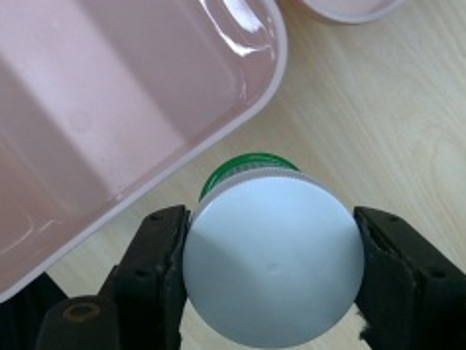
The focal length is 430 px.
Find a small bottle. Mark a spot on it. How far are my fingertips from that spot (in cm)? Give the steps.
Where the fingertips would meet: at (265, 236), depth: about 11.2 cm
Small bottle: at (272, 270), depth: about 9.1 cm
Forward = object depth - fingertip depth = 9.1 - 11.2 = -2.1 cm
Right of the fingertips: about 0.0 cm
Down from the fingertips: about 0.6 cm
Straight-line distance = sqrt(forward^2 + right^2 + down^2) = sqrt((-2.1)^2 + 0.0^2 + 0.6^2) = 2.2 cm
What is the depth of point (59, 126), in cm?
26.4
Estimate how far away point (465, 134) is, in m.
0.276
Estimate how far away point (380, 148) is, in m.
0.275
